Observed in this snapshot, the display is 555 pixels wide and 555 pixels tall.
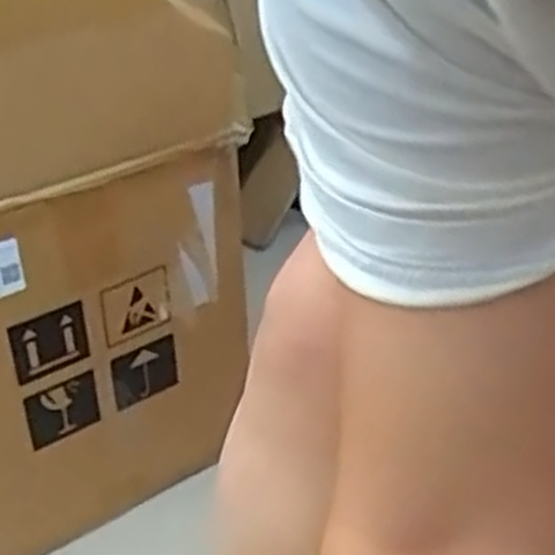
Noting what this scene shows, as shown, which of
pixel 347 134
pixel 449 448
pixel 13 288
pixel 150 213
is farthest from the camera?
pixel 150 213

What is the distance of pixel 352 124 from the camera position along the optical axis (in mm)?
255

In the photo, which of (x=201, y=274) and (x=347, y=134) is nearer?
(x=347, y=134)

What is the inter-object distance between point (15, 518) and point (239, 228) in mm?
377

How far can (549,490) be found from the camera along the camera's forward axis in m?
0.291

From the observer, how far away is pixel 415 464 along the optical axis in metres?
0.296

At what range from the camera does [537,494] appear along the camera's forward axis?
0.291 meters

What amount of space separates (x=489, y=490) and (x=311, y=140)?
124 millimetres

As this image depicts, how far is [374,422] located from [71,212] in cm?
56.8

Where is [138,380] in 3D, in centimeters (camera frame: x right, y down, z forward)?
(-14.4, 10.7, 92.3)

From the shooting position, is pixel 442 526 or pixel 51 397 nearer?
pixel 442 526

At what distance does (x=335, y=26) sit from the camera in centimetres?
23.8

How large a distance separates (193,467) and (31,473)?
19.9 cm

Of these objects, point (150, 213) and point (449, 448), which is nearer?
point (449, 448)

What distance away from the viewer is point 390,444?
299mm

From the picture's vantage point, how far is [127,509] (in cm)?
93.9

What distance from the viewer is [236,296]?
0.979 metres

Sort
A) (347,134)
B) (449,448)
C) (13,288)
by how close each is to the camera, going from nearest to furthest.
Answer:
(347,134)
(449,448)
(13,288)

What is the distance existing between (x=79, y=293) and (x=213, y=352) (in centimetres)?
18.6

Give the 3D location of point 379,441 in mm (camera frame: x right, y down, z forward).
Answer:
(34, 55, 302)

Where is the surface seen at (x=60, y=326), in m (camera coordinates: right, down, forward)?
(-0.205, 0.046, 0.840)

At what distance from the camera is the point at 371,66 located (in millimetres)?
238

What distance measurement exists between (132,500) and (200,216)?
311 millimetres
